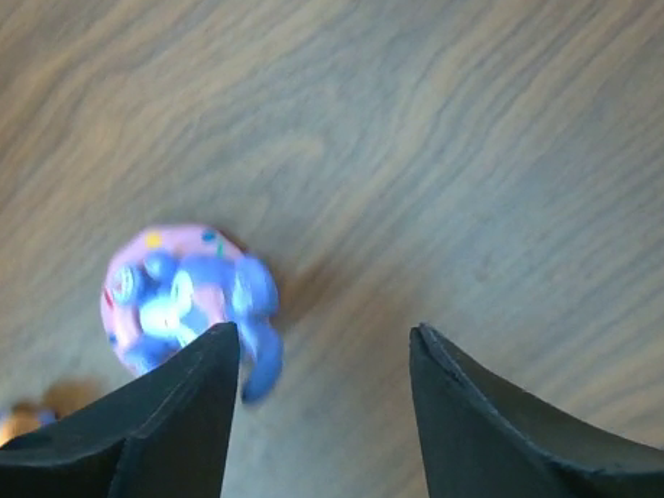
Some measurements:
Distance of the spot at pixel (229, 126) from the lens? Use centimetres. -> Approx. 21.5 cm.
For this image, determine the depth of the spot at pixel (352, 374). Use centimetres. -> Approx. 21.6 cm.
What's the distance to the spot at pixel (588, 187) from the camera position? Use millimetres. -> Approx. 207 mm.
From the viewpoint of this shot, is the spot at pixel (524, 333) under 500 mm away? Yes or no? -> Yes.
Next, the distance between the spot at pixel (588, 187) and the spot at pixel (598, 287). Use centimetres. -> Approx. 3.7 cm.
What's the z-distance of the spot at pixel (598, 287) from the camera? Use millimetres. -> Approx. 208 mm.
